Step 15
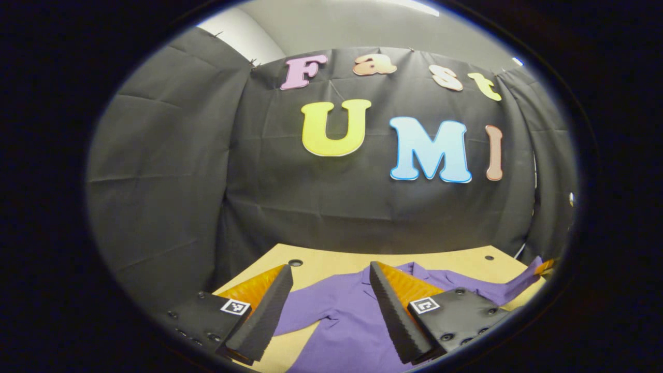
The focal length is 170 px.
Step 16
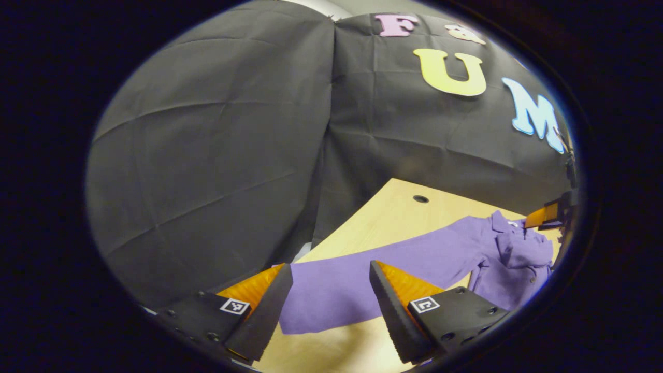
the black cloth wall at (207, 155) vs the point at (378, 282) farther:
The black cloth wall at (207, 155).
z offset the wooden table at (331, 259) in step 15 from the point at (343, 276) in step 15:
14.8 centimetres.
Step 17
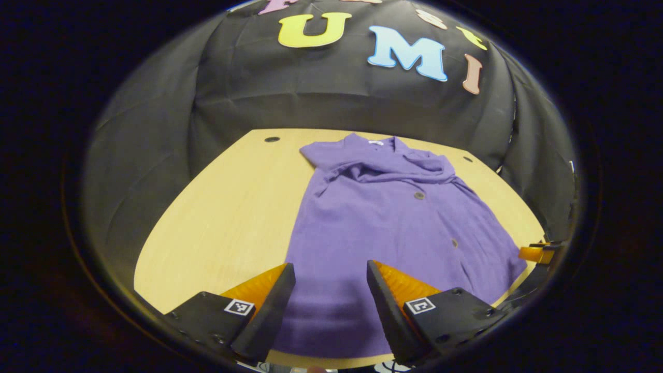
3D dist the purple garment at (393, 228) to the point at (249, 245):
24.6 centimetres.
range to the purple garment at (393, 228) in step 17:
27.2 centimetres.
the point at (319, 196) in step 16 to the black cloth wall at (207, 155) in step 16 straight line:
75.7 centimetres.
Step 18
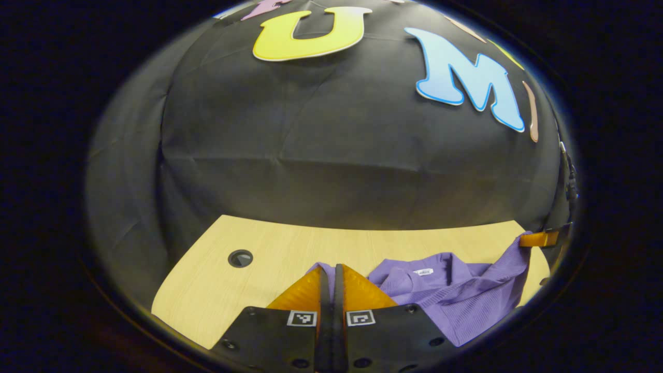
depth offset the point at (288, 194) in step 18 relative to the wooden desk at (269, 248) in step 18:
9.7 centimetres.
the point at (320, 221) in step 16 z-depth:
118.2 centimetres.
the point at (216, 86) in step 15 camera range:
72.1 centimetres.
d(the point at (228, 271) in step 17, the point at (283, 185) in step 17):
23.8 centimetres.
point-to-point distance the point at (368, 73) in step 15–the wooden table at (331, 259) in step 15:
116.2 centimetres.
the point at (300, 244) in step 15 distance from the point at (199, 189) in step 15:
71.0 centimetres.
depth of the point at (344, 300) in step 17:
16.4 centimetres.
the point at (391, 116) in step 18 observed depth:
33.3 centimetres.
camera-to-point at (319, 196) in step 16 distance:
109.4 centimetres.
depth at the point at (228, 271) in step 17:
18.2 centimetres.
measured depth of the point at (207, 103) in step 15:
70.1 centimetres.
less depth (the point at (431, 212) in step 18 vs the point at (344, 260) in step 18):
The point at (344, 260) in step 18.
